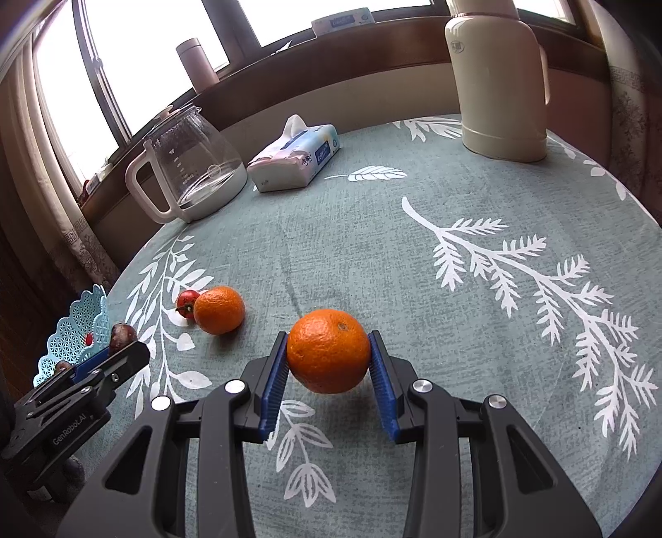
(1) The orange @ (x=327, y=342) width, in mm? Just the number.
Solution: 35
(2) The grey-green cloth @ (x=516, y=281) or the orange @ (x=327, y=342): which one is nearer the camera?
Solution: orange
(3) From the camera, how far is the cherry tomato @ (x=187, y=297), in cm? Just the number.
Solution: 20.4
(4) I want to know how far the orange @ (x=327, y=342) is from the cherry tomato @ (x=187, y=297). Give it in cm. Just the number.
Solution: 16.6
